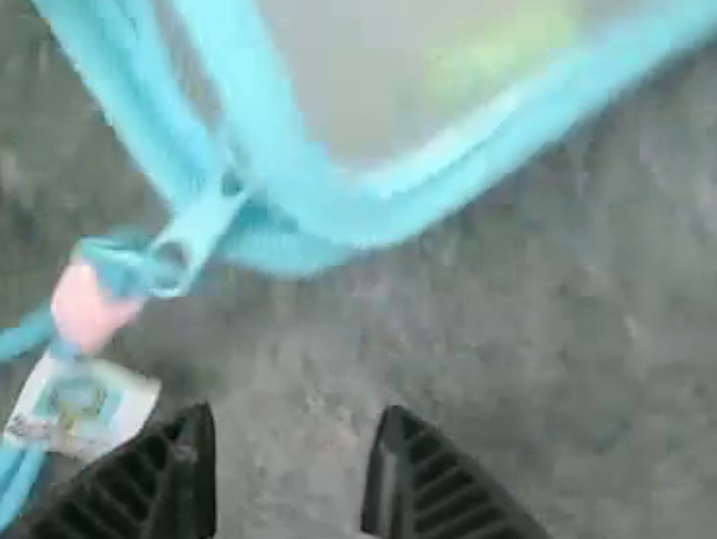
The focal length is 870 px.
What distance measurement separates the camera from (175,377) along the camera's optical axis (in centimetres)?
22.6

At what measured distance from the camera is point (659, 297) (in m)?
0.251

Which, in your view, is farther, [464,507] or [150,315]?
[150,315]

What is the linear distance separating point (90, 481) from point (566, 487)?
164mm

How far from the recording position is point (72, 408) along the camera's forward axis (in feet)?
0.713

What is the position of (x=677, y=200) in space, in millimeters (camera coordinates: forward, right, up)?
(254, 88, 19)

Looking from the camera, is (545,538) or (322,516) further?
(322,516)

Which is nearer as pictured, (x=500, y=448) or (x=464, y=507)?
(x=464, y=507)

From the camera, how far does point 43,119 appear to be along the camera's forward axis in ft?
0.731

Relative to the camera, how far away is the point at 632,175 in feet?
0.826

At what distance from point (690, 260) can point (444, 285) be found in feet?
0.231

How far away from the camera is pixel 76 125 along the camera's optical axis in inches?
8.83

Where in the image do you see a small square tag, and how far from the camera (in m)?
[84, 402], 0.218 m

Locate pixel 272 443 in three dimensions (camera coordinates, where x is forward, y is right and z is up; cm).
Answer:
(23.0, -2.3, -4.6)

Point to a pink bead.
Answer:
(88, 307)

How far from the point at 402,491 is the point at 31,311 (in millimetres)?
140

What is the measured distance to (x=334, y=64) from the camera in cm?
22.5

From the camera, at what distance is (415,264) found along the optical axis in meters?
0.239
